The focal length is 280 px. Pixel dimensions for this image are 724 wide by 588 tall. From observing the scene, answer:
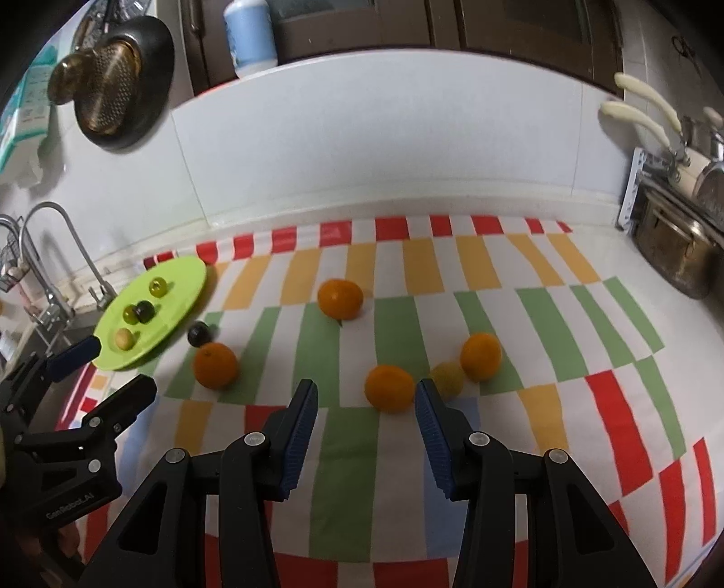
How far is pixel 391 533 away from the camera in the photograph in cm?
12.6

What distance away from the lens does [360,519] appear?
134 mm

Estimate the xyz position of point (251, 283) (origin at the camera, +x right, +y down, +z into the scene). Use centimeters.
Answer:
(-14.1, -3.5, 32.3)

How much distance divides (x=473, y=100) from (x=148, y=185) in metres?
0.495

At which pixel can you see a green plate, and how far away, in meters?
(180, 289), 0.327 meters

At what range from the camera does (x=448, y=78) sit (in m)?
0.242

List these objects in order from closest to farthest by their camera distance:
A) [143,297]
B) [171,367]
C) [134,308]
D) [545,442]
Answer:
[545,442] → [171,367] → [134,308] → [143,297]

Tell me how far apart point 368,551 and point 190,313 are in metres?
0.314

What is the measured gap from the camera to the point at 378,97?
26.7 cm

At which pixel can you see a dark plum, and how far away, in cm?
(198, 334), 24.1 cm

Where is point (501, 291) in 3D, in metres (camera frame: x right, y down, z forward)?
(0.138, -0.020, 0.262)

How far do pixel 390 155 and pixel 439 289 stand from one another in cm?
19.2

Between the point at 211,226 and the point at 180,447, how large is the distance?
33.2 centimetres

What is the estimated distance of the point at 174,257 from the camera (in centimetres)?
38.4

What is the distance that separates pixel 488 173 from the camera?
1.090ft

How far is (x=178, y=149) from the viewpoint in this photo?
283 millimetres

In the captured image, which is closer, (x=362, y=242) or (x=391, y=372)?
(x=391, y=372)

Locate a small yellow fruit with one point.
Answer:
(447, 377)

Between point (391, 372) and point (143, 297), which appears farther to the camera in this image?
point (143, 297)

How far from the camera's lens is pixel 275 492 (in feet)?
0.203

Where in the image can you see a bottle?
(251, 35)
